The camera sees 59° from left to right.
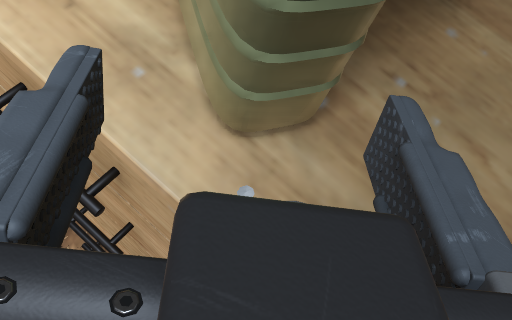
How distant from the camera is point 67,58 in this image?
0.435 ft

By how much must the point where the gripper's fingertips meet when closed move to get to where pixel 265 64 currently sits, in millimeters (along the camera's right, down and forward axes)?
(9, -33, 89)

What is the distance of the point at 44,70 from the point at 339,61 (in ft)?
0.698

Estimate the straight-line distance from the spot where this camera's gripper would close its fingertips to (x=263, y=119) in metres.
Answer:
0.153

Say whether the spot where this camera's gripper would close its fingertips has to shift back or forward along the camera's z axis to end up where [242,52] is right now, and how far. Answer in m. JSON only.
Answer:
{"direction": "forward", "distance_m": 0.086}

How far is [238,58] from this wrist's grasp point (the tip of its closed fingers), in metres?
0.104

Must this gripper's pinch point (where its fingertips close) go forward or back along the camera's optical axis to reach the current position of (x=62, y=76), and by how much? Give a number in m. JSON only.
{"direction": "back", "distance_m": 0.032}

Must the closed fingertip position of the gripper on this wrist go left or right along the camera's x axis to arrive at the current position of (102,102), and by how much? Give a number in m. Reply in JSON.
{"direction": "left", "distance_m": 0.048}

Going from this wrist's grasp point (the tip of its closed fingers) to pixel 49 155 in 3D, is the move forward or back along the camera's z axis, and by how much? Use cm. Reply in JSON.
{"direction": "back", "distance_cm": 5.5}

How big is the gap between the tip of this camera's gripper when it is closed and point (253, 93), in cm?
12.0

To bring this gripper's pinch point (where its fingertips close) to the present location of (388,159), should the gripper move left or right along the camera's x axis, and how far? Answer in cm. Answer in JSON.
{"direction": "right", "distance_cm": 4.7}

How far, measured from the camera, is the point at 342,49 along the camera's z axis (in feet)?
0.826

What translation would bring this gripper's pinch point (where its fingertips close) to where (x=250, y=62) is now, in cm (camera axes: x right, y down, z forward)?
(0.1, -3.5, 9.2)

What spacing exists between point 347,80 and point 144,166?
17.8 cm

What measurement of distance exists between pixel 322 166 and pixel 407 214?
0.207m

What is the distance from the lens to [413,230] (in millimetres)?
58

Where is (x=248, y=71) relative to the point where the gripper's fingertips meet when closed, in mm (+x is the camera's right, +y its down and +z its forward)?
(0, -32, 100)

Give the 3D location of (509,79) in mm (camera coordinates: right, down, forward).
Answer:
(226, -72, 405)

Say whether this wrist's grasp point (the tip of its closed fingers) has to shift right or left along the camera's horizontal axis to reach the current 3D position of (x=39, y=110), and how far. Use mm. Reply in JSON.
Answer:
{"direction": "left", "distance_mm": 49}

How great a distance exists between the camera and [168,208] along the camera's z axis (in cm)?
39.2
